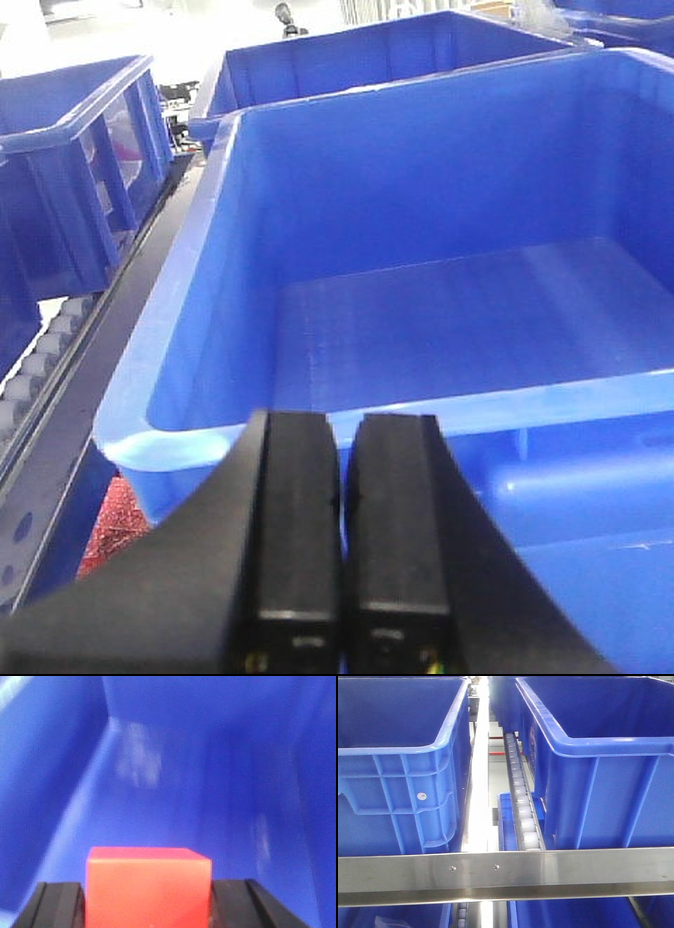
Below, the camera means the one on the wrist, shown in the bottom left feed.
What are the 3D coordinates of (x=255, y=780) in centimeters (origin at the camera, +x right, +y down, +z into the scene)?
(11.7, -2.9, 55.3)

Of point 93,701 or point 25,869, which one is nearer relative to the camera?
point 25,869

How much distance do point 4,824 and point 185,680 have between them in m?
0.33

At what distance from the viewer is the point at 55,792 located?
48.4cm

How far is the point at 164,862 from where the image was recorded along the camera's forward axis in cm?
10.1

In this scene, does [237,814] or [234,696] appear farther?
[234,696]

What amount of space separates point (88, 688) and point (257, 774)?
26.3cm

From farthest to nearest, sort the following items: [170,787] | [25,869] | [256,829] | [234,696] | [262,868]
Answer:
[234,696]
[170,787]
[256,829]
[262,868]
[25,869]

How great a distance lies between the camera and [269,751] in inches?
23.84

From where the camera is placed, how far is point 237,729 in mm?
608

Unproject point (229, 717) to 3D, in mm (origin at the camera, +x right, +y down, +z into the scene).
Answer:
(89, -123, 598)

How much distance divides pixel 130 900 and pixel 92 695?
52.5 cm

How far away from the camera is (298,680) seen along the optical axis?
1.812ft

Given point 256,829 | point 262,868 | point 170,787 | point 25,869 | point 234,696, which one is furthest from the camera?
point 234,696

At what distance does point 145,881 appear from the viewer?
10.2 centimetres

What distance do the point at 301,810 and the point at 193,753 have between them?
16.7 centimetres

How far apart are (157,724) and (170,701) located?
4.5 cm

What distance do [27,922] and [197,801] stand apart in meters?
0.43

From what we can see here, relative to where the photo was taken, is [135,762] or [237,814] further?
[135,762]

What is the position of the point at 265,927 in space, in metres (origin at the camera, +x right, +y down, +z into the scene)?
(0.021, 0.027, 0.089)

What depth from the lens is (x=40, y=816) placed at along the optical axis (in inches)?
17.70

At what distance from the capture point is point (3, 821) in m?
0.36

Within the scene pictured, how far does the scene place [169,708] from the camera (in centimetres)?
60.3
